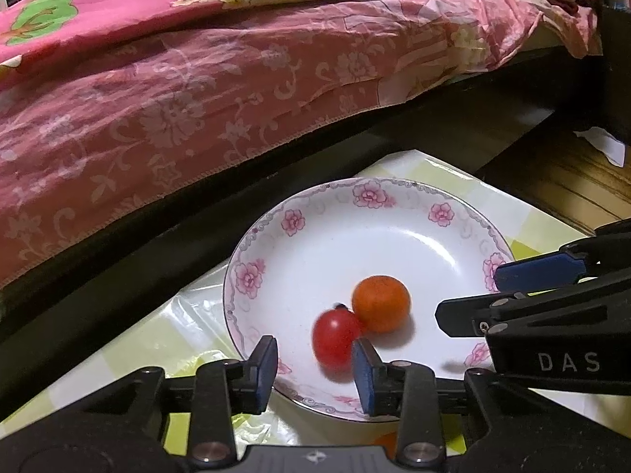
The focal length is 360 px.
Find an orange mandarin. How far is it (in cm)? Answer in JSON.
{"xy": [381, 304], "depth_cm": 19.8}
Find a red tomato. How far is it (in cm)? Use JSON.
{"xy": [335, 345], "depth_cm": 18.6}
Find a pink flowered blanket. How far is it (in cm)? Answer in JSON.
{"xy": [168, 87], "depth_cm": 20.1}
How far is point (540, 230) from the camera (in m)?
0.253
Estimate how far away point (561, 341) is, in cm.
8.2
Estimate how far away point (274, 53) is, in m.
0.233
